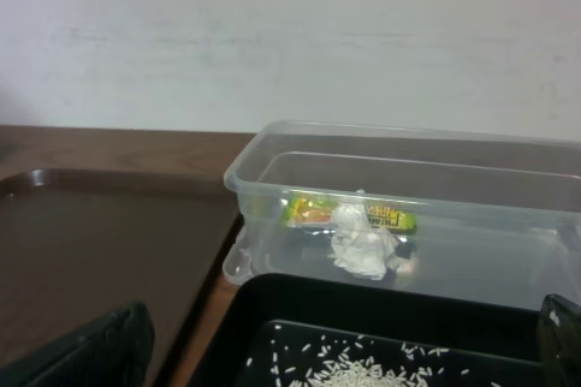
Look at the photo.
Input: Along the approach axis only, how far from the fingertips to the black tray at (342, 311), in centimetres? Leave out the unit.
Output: 14.9
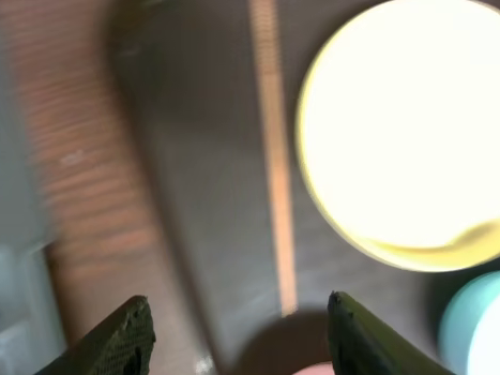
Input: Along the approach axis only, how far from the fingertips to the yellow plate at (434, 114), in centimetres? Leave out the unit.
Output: 17.9
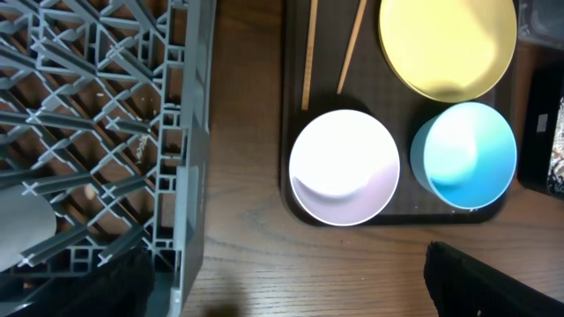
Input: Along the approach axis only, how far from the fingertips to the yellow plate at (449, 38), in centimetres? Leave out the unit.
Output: 31.8
